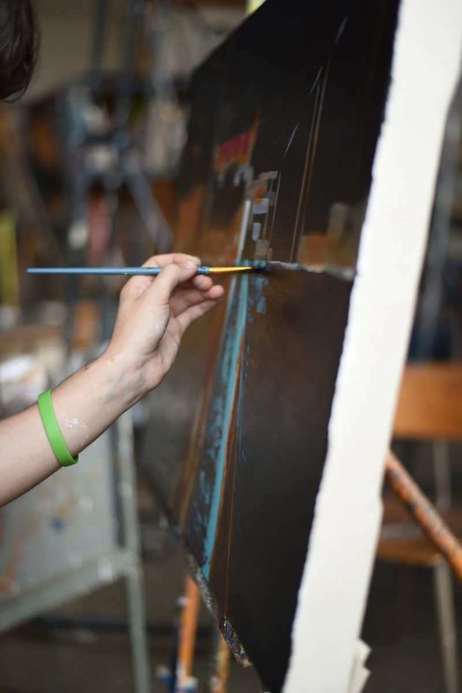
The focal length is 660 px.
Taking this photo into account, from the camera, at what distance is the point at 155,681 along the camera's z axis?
61.9 inches

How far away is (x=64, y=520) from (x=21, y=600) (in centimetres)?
16

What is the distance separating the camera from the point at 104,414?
1.77ft

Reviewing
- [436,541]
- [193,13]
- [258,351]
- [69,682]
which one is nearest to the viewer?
[258,351]

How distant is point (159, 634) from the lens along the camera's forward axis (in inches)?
69.4

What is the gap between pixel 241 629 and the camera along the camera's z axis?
51 centimetres

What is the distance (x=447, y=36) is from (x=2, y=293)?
2428 millimetres

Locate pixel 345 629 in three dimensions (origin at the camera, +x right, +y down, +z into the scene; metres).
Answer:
(0.07, 0.18, 0.41)

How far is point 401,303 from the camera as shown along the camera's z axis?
42 cm

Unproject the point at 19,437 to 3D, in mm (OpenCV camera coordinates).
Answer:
(-173, 75, 538)

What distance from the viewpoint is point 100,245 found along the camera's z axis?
339 cm

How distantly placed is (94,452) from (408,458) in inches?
62.7

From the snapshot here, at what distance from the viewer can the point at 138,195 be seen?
2.51m

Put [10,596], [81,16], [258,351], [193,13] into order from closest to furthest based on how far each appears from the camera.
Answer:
[258,351]
[10,596]
[193,13]
[81,16]

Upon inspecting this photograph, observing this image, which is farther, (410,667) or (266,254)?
(410,667)

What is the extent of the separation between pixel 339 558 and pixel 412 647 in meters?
1.53

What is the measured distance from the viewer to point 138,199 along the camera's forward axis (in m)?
2.53

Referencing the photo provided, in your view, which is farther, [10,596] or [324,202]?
[10,596]

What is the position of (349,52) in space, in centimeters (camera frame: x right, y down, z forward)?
(8, -21, 46)

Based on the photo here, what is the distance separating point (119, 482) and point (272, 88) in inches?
35.6

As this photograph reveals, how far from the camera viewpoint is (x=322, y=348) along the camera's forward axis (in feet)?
1.43

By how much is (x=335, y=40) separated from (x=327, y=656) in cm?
43

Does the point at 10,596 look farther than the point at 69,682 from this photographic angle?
No
